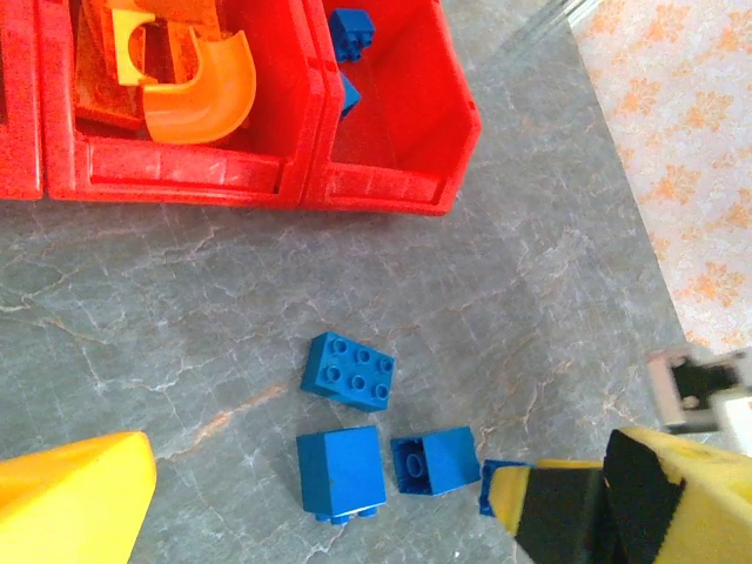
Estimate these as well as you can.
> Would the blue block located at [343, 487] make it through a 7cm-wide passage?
yes
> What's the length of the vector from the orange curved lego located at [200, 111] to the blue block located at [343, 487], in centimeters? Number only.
20.5
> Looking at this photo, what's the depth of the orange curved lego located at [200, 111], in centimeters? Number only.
24.2
